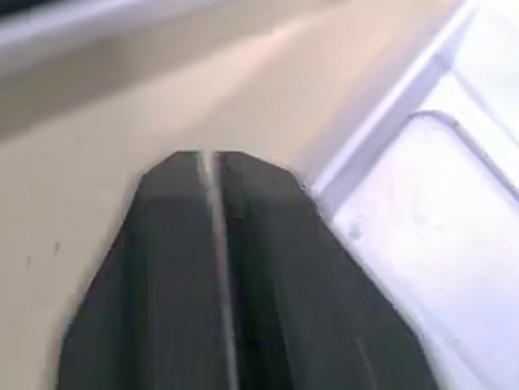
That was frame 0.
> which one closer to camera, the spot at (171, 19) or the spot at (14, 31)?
the spot at (14, 31)
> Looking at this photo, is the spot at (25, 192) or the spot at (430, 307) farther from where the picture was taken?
the spot at (430, 307)
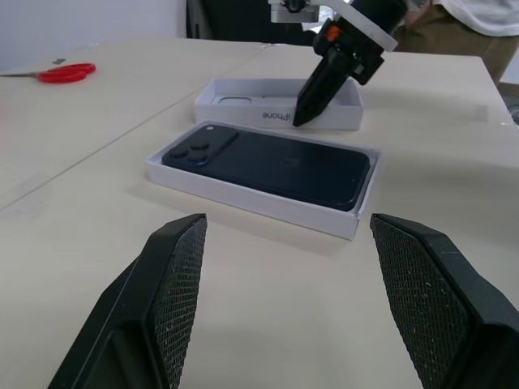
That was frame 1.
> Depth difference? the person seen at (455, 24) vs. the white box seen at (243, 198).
around 68.6 cm
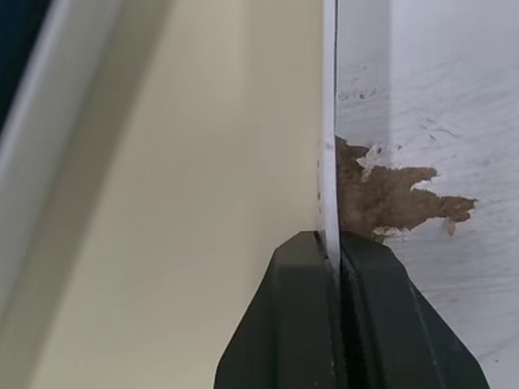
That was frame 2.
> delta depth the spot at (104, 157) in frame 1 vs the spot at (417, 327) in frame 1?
around 24.3 cm
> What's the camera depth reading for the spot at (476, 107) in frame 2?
around 10.8 cm
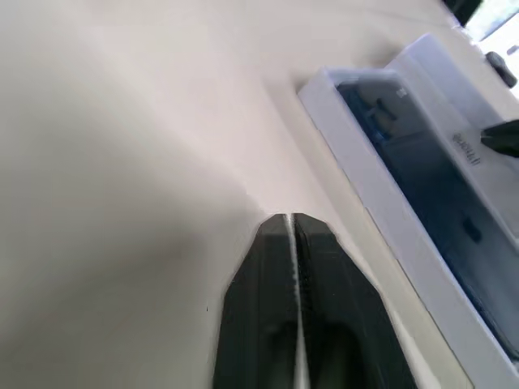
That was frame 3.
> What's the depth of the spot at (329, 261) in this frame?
around 6.9 cm
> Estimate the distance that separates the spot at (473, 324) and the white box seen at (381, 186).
around 6.5 cm
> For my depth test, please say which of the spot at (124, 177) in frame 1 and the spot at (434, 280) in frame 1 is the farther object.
the spot at (124, 177) in frame 1
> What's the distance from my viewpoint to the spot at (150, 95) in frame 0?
around 14.6 cm
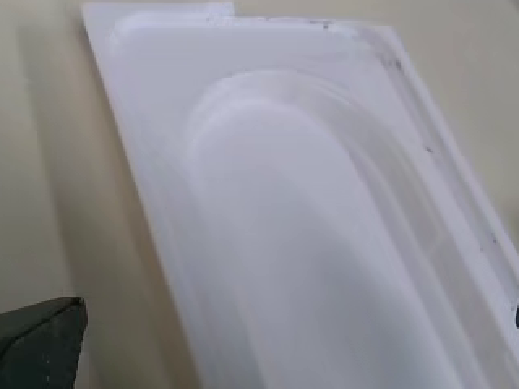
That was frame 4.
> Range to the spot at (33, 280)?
around 12.8 cm
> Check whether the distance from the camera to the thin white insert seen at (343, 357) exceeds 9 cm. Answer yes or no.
yes
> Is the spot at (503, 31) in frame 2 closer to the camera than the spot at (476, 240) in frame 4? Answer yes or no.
yes
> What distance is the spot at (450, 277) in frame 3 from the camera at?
around 12.8 cm
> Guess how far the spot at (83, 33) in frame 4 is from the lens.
around 17.6 cm
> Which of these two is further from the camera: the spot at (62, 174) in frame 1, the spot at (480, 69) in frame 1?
the spot at (480, 69) in frame 1
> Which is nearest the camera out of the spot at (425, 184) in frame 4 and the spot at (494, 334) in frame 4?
the spot at (494, 334) in frame 4
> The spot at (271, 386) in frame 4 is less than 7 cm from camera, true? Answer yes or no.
no
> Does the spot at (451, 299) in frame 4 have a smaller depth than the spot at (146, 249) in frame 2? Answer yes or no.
no
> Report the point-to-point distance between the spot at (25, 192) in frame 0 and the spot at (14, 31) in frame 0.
around 2.8 cm
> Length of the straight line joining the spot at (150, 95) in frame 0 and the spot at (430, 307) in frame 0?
around 7.3 cm
